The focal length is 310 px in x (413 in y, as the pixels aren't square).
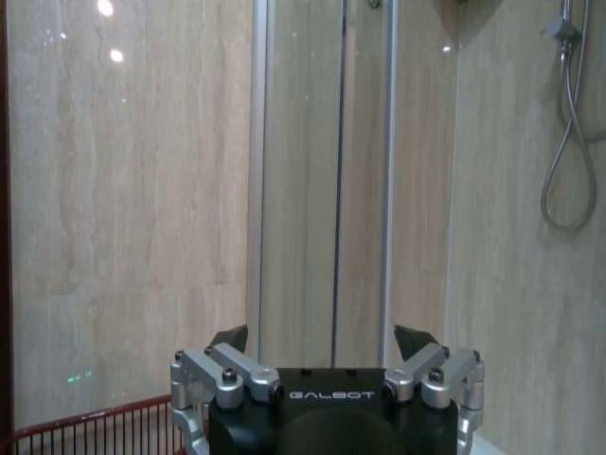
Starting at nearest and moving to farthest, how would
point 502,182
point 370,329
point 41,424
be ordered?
point 370,329 → point 41,424 → point 502,182

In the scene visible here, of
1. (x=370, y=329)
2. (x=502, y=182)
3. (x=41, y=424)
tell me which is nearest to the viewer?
(x=370, y=329)

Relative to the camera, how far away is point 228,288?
0.871 m

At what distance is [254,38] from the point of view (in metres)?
0.864

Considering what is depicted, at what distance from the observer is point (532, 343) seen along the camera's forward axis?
3.338ft

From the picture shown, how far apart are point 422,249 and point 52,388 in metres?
1.194

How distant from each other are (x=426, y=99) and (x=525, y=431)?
944mm

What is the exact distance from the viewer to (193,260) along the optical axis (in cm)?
82.4

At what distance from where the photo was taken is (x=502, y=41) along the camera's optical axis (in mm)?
1133

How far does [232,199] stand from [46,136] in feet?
1.365

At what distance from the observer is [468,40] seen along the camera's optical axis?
1247 millimetres

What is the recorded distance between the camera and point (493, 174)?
1143 millimetres

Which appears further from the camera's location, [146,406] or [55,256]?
[146,406]

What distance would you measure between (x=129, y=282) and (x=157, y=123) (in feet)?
0.991

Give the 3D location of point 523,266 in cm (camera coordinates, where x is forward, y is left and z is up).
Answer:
(104.9, -74.1, -9.0)

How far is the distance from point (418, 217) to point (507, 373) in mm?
512

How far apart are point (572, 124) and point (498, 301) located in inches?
18.94

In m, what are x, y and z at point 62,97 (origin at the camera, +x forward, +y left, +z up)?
(0.679, 0.533, 0.221)

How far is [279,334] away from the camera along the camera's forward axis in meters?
0.922

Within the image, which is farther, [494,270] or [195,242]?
[494,270]

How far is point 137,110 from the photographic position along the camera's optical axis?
2.449 ft

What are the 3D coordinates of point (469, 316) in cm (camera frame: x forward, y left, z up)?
(120.1, -63.7, -24.7)

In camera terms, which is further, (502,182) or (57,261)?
(502,182)
